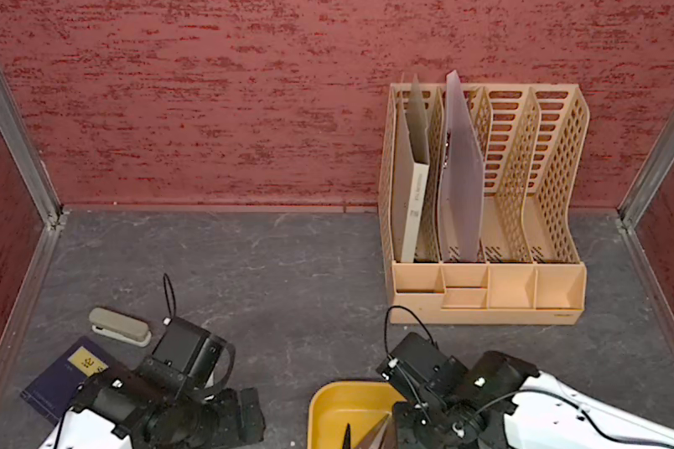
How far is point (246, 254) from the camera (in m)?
1.17
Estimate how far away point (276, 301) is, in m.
1.09
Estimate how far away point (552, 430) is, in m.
0.52
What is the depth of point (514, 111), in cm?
108.2
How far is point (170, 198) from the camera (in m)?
1.26
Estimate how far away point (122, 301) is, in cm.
108.7
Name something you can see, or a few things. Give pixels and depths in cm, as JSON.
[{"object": "tan plastic file organizer", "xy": [486, 189], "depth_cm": 123.7}, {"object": "translucent purple document folder", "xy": [462, 228], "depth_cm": 119.1}, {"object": "beige paper folder", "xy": [412, 157], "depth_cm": 87.7}]
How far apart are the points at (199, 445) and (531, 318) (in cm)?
62.6
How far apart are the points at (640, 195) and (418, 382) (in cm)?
85.0
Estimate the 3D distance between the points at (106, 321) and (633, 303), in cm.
93.4
